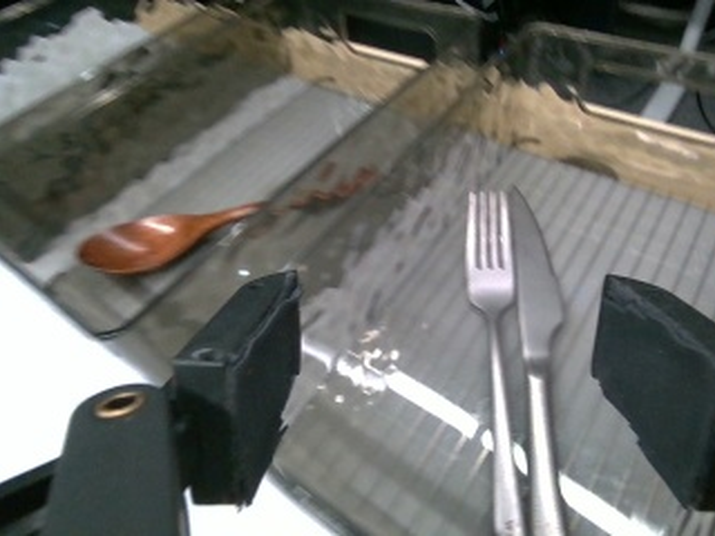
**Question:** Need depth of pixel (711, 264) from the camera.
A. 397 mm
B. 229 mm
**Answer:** B. 229 mm

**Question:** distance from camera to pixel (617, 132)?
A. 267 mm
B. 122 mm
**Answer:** A. 267 mm

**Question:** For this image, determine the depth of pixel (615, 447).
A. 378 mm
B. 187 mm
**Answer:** B. 187 mm

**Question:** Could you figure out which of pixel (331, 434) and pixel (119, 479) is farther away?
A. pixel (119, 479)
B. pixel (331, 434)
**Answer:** B. pixel (331, 434)

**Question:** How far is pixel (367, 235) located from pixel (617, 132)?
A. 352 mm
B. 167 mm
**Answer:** B. 167 mm

